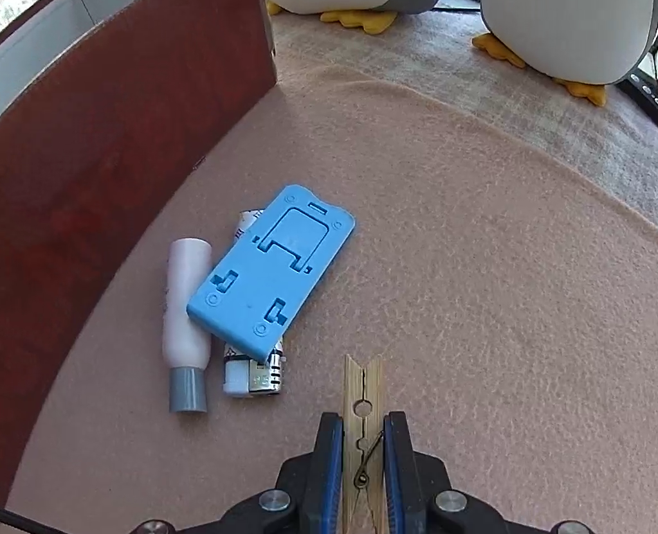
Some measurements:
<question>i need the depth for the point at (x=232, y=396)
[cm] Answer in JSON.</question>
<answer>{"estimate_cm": 14.8}</answer>
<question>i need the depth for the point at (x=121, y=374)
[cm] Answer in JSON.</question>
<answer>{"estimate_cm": 15.7}</answer>
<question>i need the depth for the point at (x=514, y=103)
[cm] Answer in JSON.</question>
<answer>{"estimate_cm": 21.9}</answer>
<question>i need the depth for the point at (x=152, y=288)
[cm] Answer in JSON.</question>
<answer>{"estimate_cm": 17.4}</answer>
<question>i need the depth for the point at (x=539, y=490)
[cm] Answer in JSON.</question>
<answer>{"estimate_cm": 11.9}</answer>
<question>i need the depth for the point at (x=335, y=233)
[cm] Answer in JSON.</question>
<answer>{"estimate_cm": 17.1}</answer>
